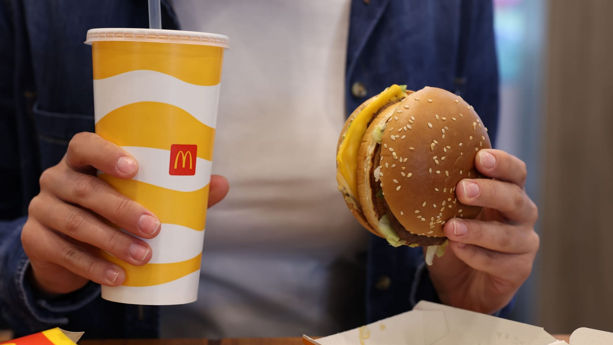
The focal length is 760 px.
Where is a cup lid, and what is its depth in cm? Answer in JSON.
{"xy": [155, 36], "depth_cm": 44.2}
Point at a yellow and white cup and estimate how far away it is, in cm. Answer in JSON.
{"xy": [161, 144], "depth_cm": 45.3}
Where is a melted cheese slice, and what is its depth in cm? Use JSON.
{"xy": [357, 138], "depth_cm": 50.9}
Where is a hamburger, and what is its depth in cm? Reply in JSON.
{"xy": [409, 164], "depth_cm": 48.0}
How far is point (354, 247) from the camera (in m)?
0.69
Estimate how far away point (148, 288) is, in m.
0.47
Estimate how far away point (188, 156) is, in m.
0.46
